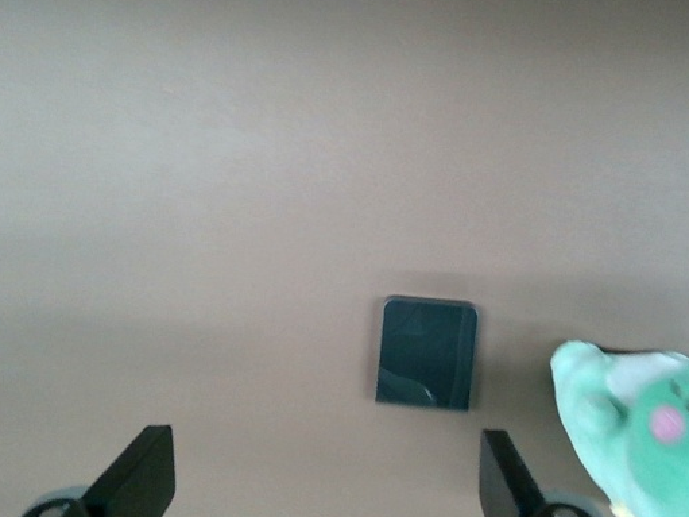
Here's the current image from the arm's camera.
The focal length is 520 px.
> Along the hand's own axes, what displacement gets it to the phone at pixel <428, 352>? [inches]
2.4 right; 1.8 down; 9.3 forward
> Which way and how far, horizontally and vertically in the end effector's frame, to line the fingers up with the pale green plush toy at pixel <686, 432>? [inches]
6.5 right; 1.4 down
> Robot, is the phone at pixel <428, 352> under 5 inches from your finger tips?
no
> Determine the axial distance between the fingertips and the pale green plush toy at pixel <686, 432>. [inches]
3.1
